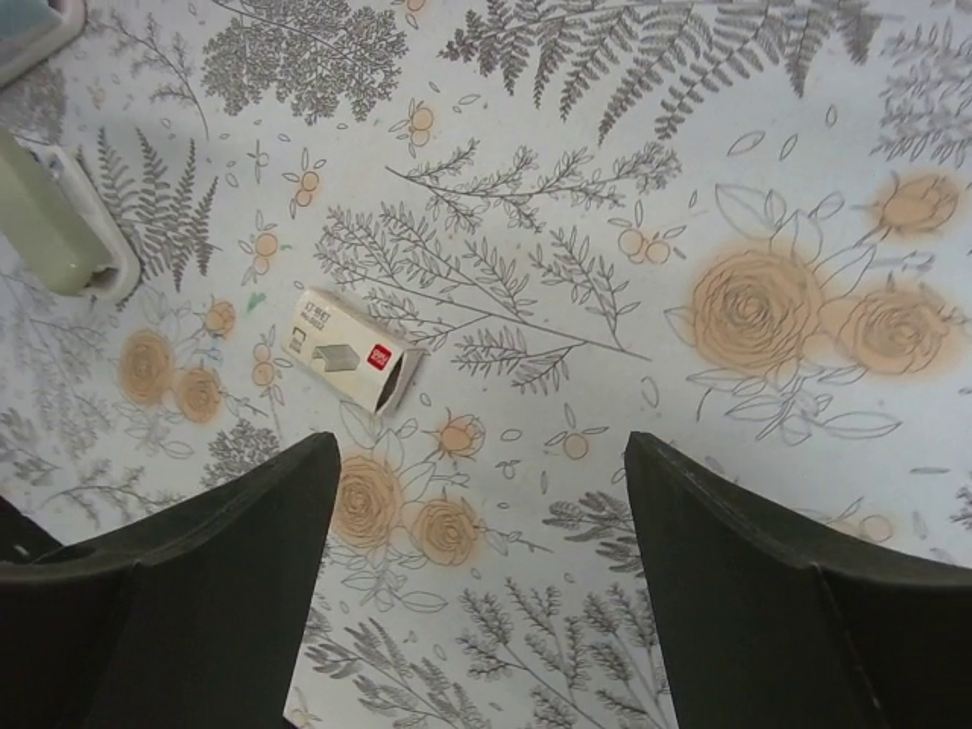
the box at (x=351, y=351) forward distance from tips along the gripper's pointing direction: 76 millimetres
